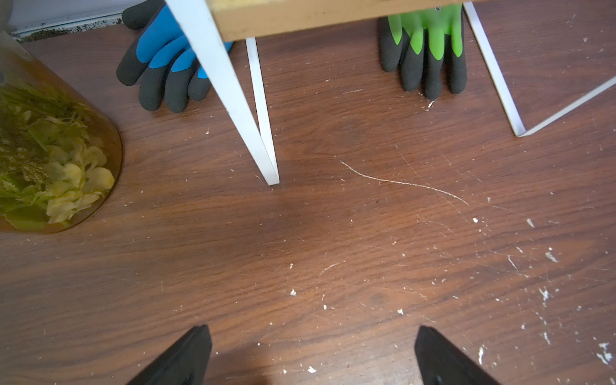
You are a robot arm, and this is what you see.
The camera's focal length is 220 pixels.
By how much, and which way, is the blue glove at pixel 159,58 off to the side of the gripper? Reply in plain English.
Answer: The lateral shift required before the jaws line up with the blue glove at pixel 159,58 is 16.1 centimeters left.
By how much, and which way, is the green glove at pixel 435,24 off to the side of the gripper? Reply in plain English.
Answer: The lateral shift required before the jaws line up with the green glove at pixel 435,24 is 14.3 centimeters right.
How far in front of the tool tip does the blue glove at pixel 159,58 sit along the tool axis, ignoring sideways offset? Reply in plain English.
Answer: To be level with the blue glove at pixel 159,58, the gripper must still advance 21.5 centimeters.
